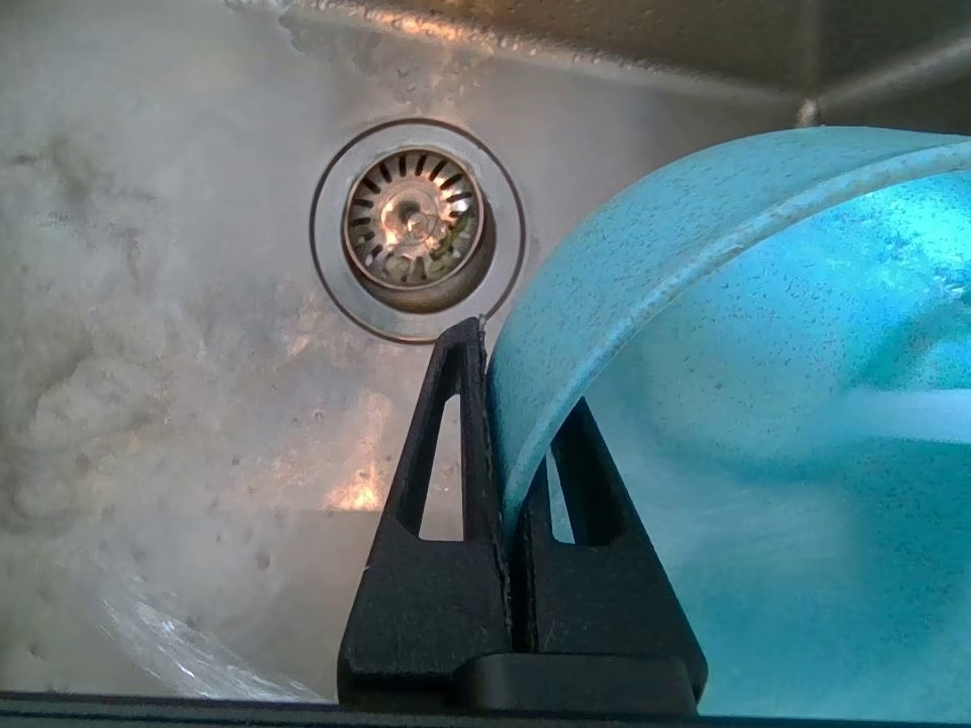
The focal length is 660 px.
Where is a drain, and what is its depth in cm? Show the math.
Location: (416, 198)
Endpoints: (318, 271), (511, 186)
Apparent size = sqrt((511 - 318)^2 + (271 - 186)^2) = 211 px
Physical size ≈ 11.4 cm
Distance from the camera = focal length * physical size / apparent size = 660 * 11.4 / 211 = 35.7 cm
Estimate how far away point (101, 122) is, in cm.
30.0
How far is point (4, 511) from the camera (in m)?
0.302
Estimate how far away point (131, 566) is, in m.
0.318
